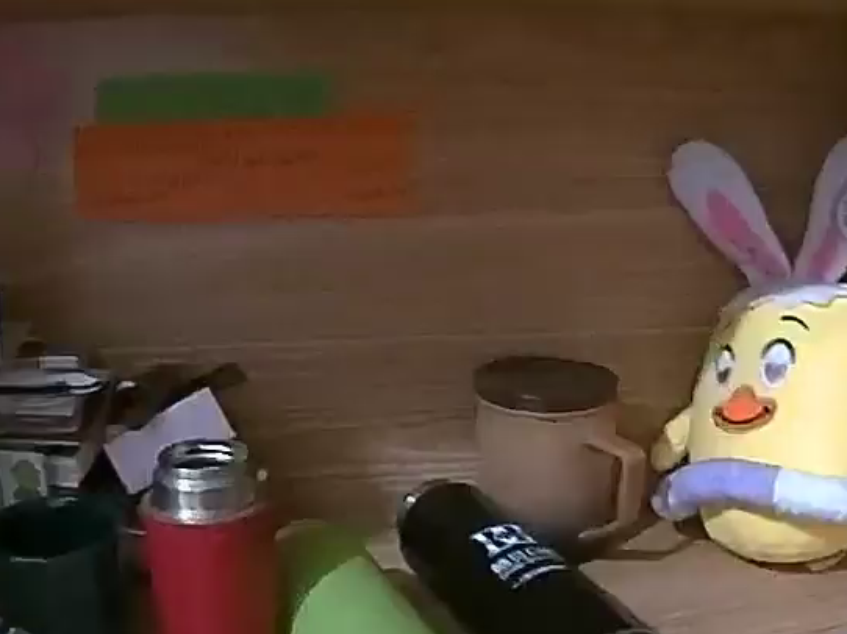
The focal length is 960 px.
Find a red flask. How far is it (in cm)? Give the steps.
Pixel: (210, 580)
Edge pixels: (150, 584), (279, 571)
Apparent size = √((279 − 150)² + (584 − 571)²) = 130 px
Actual size ≈ 6.0 cm
Depth = focal length × actual size ÷ apparent size = 960 × 6.0 ÷ 130 = 44.3 cm
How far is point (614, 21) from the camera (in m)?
0.60
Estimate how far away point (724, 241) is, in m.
0.62
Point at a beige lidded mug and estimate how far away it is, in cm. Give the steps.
Pixel: (553, 447)
Edge pixels: (478, 458), (646, 453)
Apparent size = √((646 − 478)² + (458 − 453)²) = 168 px
Actual size ≈ 10.3 cm
Depth = focal length × actual size ÷ apparent size = 960 × 10.3 ÷ 168 = 58.9 cm
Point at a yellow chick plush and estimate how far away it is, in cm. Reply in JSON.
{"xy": [793, 439], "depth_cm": 53.3}
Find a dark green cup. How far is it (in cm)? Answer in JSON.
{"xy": [58, 595], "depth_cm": 41.4}
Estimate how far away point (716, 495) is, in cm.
54.4
